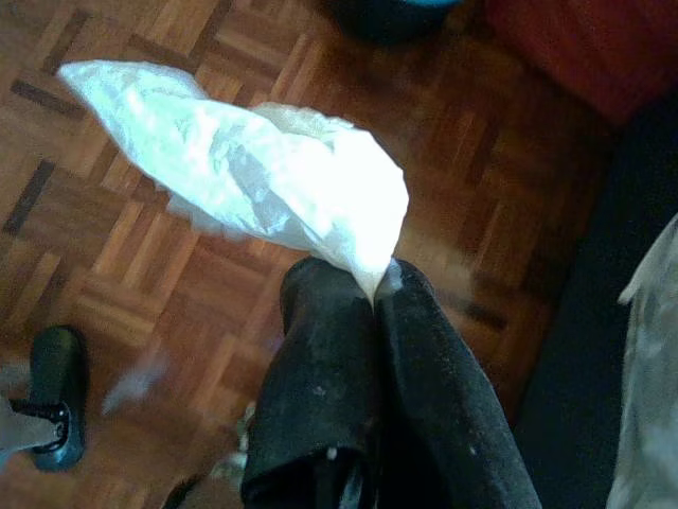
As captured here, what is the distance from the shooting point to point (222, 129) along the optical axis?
8.4cm

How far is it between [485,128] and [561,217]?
0.702 ft

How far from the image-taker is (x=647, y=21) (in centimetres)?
55.6

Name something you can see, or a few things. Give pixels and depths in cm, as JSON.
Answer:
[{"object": "crumpled white plastic bag", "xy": [255, 171], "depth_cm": 8.1}]

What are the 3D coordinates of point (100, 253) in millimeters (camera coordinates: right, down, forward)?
(-357, 4, 643)

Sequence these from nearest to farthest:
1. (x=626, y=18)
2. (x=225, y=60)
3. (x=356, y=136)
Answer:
1. (x=356, y=136)
2. (x=626, y=18)
3. (x=225, y=60)

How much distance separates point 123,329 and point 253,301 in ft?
0.638

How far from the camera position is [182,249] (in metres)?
0.656

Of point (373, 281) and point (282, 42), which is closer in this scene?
point (373, 281)

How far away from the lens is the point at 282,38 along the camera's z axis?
0.708 metres

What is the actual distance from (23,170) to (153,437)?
17.48 inches

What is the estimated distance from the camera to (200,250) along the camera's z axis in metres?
0.659

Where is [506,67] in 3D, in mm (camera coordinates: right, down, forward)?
(314, -342, 794)

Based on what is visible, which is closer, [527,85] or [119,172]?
[119,172]

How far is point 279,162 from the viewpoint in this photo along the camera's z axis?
7.9 centimetres

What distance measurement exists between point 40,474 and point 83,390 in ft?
0.434

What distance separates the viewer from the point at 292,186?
0.078 m

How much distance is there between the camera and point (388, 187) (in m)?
0.083
